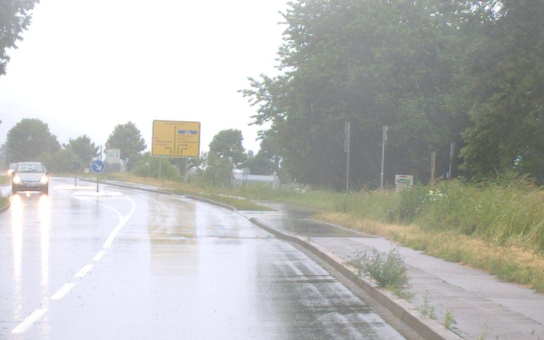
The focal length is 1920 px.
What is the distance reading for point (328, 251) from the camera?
34160 millimetres

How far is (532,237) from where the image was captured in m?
29.7

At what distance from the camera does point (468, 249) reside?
3082cm

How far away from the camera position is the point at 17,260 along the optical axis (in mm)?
61091

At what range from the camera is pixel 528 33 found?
68.8 m

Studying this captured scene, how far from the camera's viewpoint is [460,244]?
32672mm

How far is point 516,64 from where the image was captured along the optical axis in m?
68.7

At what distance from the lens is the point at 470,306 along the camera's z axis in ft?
65.3

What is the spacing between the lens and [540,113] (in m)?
71.8

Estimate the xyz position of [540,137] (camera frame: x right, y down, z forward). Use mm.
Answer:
(9624, -1149, 69025)

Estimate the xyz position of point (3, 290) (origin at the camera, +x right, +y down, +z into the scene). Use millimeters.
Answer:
(-8540, 3818, 61059)

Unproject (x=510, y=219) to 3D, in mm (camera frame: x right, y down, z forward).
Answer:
(4060, 829, 32710)
